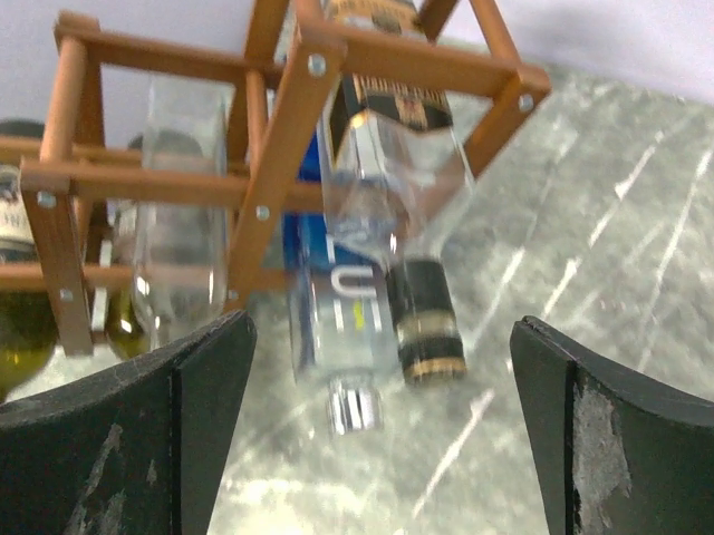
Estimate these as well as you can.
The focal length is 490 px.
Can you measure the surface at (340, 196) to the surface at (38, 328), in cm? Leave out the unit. 25.8
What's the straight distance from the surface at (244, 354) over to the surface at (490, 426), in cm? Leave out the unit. 23.7
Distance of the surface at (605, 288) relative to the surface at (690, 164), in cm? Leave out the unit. 11.4
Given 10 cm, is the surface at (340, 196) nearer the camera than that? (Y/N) N.
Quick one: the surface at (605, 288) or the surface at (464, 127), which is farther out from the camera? surface at (464, 127)
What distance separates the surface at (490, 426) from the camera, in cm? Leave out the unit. 32.7
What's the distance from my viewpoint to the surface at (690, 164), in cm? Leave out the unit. 33.2
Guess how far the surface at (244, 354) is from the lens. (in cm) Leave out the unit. 14.5
